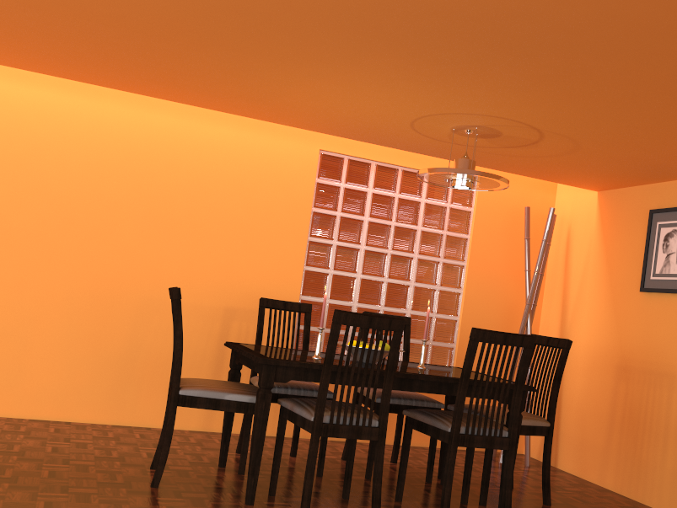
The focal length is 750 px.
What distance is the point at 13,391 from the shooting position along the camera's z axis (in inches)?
153

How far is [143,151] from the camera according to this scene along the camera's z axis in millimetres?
4123

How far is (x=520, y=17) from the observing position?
7.19 ft

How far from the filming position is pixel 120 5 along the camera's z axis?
2525 mm

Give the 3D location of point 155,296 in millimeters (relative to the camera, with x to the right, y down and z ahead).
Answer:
(-1014, 234, 4129)

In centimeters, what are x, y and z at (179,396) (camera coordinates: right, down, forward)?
(-64, 57, 299)

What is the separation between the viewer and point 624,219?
4.35 meters

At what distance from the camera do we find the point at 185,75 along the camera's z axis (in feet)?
10.7

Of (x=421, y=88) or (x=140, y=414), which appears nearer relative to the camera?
(x=421, y=88)

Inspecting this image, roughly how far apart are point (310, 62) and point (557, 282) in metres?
2.66

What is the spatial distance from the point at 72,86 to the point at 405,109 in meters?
1.86

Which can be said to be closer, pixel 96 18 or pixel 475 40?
pixel 475 40

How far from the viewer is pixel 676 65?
2396 mm

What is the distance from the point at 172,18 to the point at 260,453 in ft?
5.35

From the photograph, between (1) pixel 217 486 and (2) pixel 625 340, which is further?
(2) pixel 625 340

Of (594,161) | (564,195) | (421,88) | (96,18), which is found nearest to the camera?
(96,18)

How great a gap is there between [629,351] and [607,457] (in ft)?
1.99

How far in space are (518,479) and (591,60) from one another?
96.7 inches

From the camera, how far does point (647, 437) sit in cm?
391

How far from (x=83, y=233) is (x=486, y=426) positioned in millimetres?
2356

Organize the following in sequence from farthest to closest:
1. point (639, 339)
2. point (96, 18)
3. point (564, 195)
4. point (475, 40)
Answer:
1. point (564, 195)
2. point (639, 339)
3. point (96, 18)
4. point (475, 40)

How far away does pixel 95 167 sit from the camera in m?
4.04

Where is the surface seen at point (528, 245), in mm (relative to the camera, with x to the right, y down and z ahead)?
(1173, -51, 4639)
